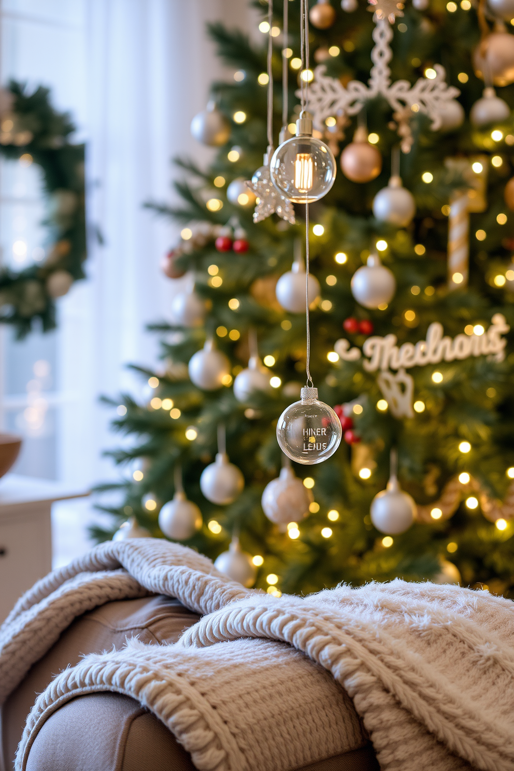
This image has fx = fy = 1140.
[INFO] the clear glass ball ornament @ x=303, y=166 distance from viewpoint (metres): 1.17
[INFO] distance from camera to the champagne colored ornament @ x=393, y=505 (metres): 1.68
[INFO] the star ornament @ x=270, y=200-the rose gold bauble @ x=360, y=159 closer to camera: star ornament
[INFO] viewer distance to the silver bauble @ x=286, y=498 (metres): 1.73
[INFO] Distance (the champagne colored ornament @ x=393, y=505, the star ornament @ x=270, y=200) (metres): 0.57
